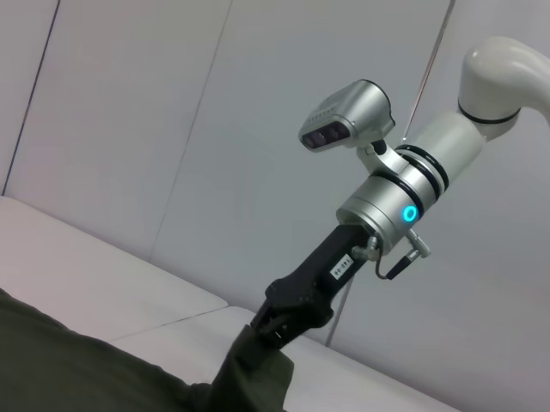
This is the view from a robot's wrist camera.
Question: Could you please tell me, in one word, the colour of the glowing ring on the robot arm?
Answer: Blue

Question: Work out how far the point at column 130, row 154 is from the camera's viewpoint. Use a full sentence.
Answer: Judging by eye, the point at column 130, row 154 is 99 cm from the camera.

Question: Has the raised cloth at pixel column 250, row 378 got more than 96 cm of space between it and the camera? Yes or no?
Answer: No

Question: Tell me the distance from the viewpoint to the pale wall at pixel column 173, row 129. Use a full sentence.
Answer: From the lens, the pale wall at pixel column 173, row 129 is about 96 cm away.

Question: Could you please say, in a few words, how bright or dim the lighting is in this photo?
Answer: Fairly even, slightly dim indoor lighting.

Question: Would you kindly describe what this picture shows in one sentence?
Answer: A white and silver robot arm with a black gripper and a mounted camera is holding up part of a dark green cloth on a white surface, with pale panels behind it.

